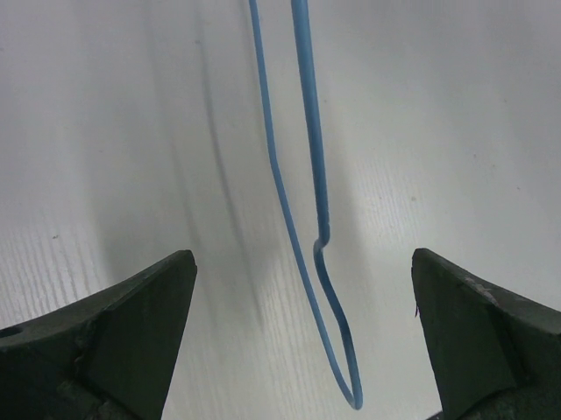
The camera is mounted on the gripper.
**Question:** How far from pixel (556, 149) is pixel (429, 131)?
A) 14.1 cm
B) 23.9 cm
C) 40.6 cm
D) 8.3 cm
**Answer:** A

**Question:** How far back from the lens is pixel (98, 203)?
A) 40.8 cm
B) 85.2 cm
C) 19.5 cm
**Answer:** C

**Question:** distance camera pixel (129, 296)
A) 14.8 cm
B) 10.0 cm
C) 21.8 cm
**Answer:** B

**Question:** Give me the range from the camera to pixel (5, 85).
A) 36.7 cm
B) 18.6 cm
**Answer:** B

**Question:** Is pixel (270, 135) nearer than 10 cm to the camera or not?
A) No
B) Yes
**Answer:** A

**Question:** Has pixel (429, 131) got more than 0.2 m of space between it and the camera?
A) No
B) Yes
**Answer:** B

